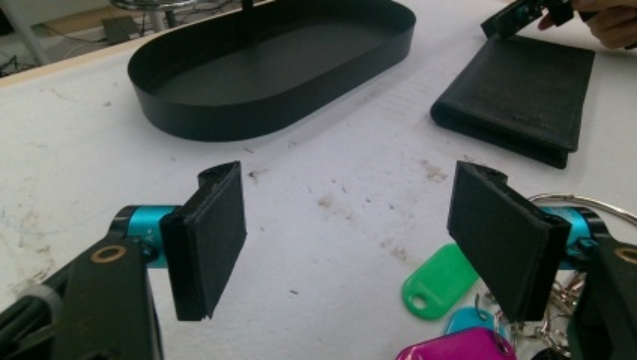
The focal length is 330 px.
<question>depth from camera for point column 594, row 299
(in centimeters) Tell me briefly.</question>
<answer>I'd estimate 6.6 centimetres.</answer>
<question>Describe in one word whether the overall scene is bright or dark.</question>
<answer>Bright</answer>
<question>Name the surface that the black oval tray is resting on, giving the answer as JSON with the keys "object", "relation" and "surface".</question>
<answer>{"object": "black oval tray", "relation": "on", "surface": "white table"}</answer>
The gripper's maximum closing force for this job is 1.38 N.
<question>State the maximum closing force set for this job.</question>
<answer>The maximum closing force is 1.38 N.</answer>
<question>Can you tell me whether point column 437, row 198 or point column 123, row 246 is closer to the camera? Tell me briefly.</question>
<answer>Point column 123, row 246 is closer.</answer>
<question>Along the viewing direction, how far away is the green tag seen at column 437, row 282 (centimeters)? Tell me briefly.</question>
<answer>Somewhere near 15.4 centimetres.</answer>
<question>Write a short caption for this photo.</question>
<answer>Gripper above a cluttered white tabletop</answer>
